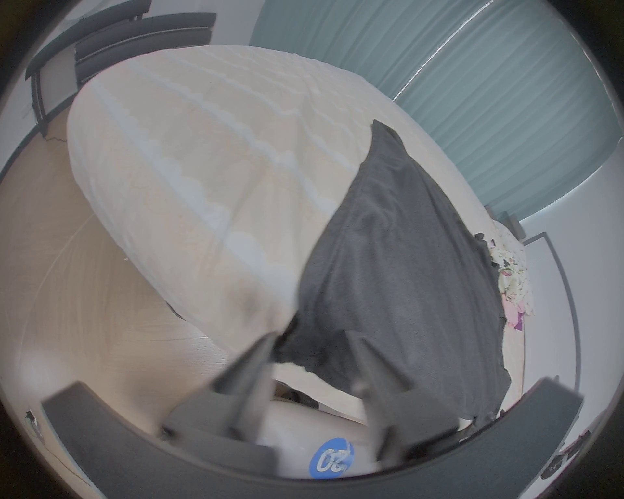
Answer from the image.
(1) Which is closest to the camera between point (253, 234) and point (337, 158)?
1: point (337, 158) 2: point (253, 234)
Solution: 2: point (253, 234)
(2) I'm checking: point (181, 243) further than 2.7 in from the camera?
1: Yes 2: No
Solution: 1: Yes
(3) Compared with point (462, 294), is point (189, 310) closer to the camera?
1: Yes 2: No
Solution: 1: Yes
